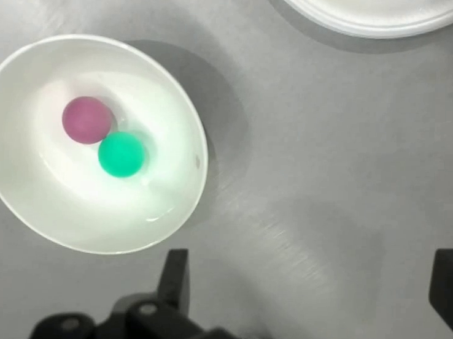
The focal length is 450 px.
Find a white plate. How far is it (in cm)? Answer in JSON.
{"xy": [100, 213], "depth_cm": 41.5}
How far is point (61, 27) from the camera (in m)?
0.374
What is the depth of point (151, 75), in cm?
36.1
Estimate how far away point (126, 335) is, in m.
0.113
